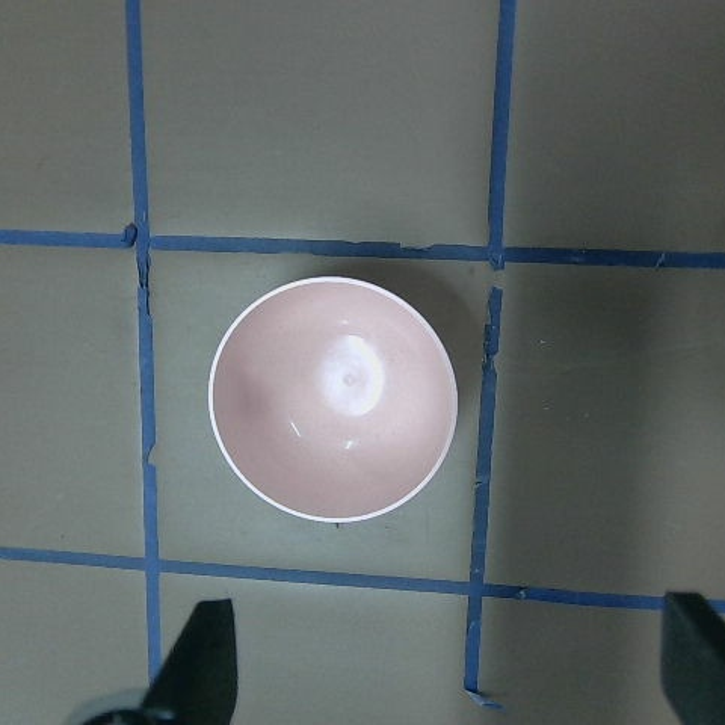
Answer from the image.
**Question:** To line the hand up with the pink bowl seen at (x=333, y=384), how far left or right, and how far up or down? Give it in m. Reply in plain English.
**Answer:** Slide 0.053 m to the left and 0.009 m up.

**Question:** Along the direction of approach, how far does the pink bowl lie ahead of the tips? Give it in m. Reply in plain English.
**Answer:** That'd be 0.316 m.

